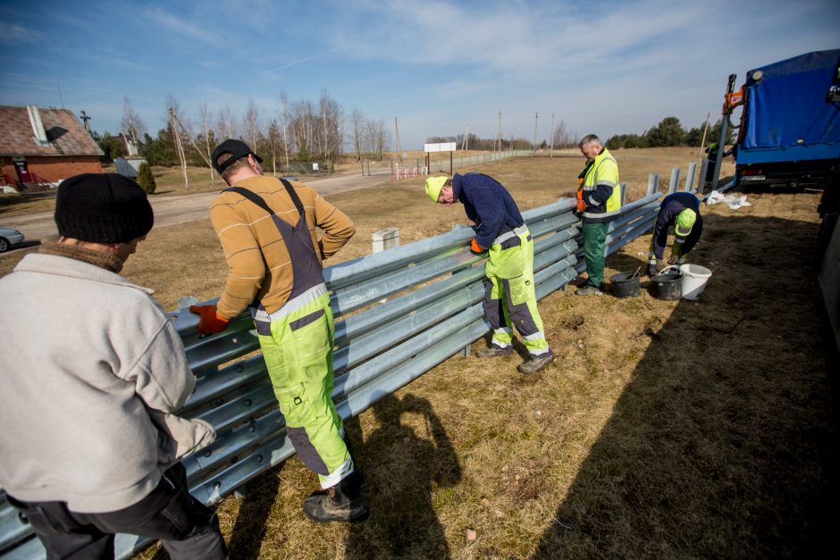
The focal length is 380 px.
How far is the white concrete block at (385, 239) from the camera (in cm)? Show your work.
Opposite edges: (371, 244), (399, 235)
Physical size ≈ 28.6 cm
Apparent size = √((399 - 371)² + (244 - 235)²) = 29 px
Distance = focal length · physical size / apparent size = 380 · 28.6 / 29 = 374.8 cm
